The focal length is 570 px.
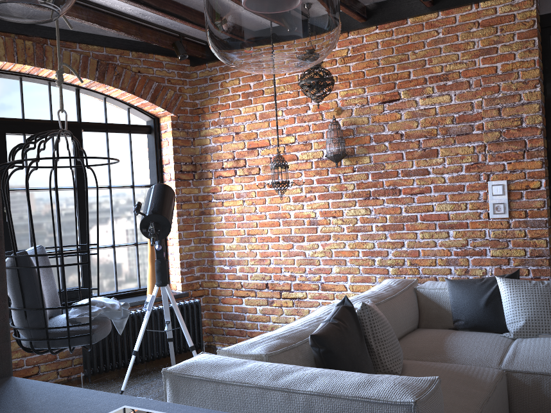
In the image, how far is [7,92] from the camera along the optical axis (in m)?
38.9

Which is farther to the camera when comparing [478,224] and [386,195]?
[386,195]

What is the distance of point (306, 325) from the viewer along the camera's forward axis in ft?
9.18

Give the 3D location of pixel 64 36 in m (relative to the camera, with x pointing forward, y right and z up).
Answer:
(4.50, -1.65, 1.33)

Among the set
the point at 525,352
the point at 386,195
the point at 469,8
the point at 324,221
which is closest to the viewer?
the point at 525,352

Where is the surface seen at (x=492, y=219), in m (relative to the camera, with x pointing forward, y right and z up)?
(3.93, 1.51, -0.09)

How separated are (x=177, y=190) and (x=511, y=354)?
10.4 ft

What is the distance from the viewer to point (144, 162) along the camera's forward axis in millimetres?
41927

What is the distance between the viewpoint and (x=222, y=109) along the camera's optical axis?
5.12 meters

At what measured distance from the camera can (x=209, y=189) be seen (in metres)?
5.22

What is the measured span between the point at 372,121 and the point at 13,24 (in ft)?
9.09

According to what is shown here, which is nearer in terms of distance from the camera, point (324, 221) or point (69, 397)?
point (69, 397)

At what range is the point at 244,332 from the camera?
200 inches

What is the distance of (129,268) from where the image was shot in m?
41.5

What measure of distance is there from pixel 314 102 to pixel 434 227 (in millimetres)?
1392

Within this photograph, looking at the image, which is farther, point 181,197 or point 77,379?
point 181,197

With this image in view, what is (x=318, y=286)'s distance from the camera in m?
4.67

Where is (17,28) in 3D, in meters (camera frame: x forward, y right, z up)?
(4.27, -1.92, 1.32)

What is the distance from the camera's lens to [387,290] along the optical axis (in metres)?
3.71

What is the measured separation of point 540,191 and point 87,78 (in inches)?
138

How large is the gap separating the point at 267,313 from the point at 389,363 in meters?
2.31

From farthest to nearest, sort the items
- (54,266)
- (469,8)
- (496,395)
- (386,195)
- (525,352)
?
(386,195), (469,8), (525,352), (54,266), (496,395)

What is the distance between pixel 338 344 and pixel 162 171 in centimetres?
324
